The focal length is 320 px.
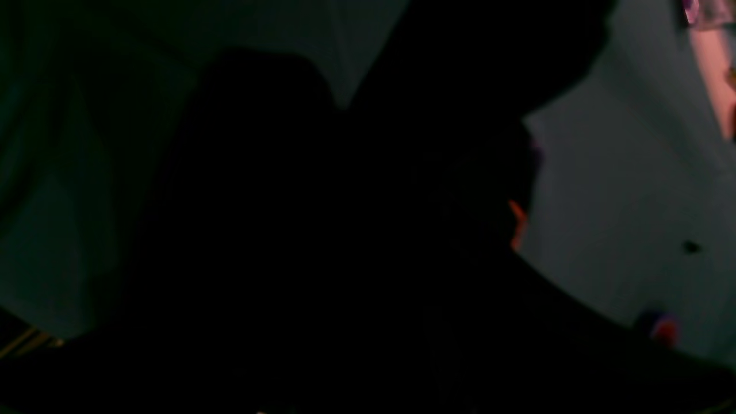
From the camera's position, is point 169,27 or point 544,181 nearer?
point 169,27

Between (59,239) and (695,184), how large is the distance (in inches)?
20.59

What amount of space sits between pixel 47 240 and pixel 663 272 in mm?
496

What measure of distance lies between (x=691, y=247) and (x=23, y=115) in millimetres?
551

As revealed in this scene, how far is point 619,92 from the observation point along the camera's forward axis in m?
0.277

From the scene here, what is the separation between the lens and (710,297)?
1.128 ft

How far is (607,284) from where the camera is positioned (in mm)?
293

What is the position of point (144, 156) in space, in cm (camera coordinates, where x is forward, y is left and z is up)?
(17.0, 12.2, 2.7)

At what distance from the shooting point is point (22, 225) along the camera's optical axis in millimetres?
158

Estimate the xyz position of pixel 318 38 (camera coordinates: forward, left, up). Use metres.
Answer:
(0.194, 0.031, 0.104)

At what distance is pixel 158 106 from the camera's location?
0.171 m

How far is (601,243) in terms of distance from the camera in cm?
28.7

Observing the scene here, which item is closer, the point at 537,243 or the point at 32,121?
the point at 32,121

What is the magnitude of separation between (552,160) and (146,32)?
29.0cm

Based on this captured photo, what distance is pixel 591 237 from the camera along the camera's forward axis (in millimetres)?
282

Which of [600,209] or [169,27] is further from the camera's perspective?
[600,209]

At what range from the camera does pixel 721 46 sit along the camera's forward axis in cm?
30.6

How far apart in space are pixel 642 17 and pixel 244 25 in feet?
1.093

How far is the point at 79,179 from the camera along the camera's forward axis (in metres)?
0.164

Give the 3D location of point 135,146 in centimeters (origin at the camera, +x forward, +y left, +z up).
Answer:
(17.0, 12.7, 3.3)

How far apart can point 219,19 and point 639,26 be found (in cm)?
34.2
